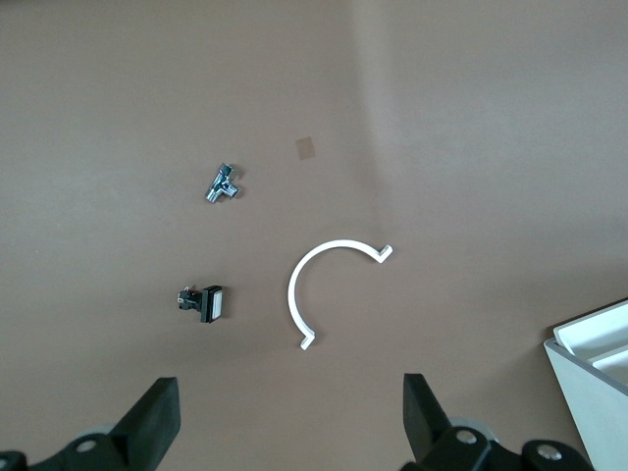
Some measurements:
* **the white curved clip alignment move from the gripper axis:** right: 0.102 m / up: 0.005 m
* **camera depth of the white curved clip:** 0.556 m
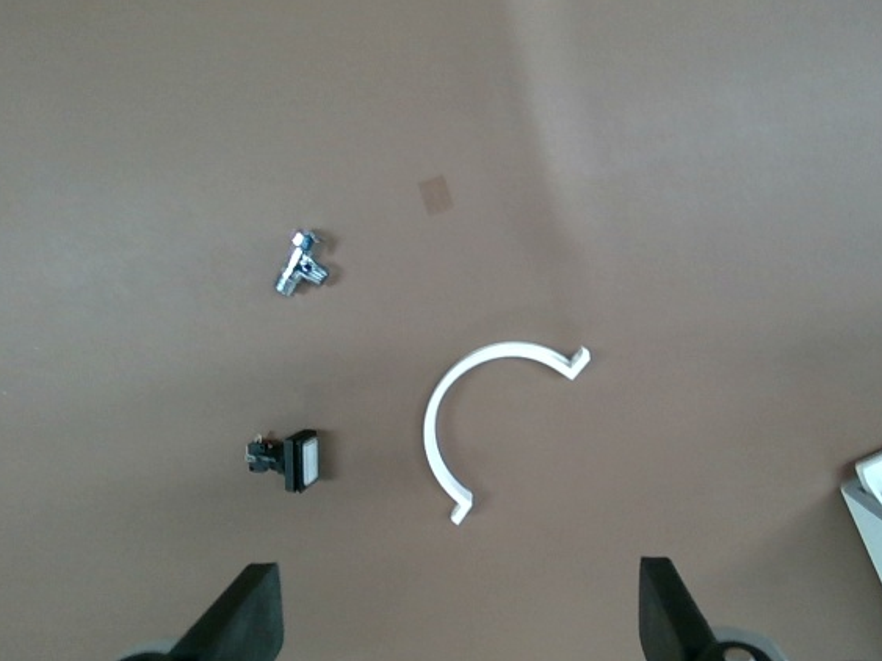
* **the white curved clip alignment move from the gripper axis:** right: 0.035 m / up: 0.022 m
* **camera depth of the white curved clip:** 0.544 m
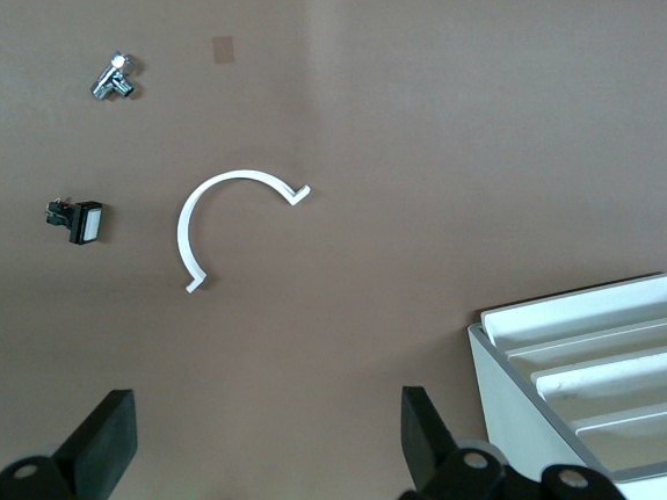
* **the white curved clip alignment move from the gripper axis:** right: 0.000 m / up: 0.066 m
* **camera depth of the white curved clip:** 0.547 m
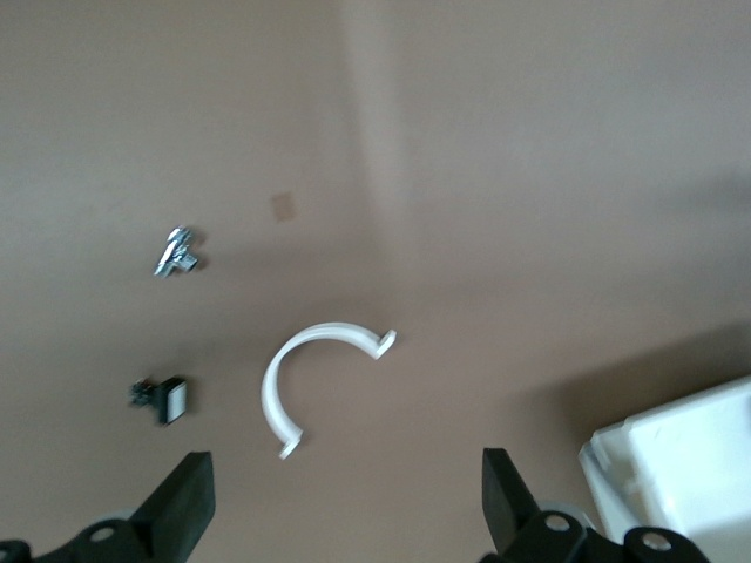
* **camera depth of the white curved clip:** 0.529 m
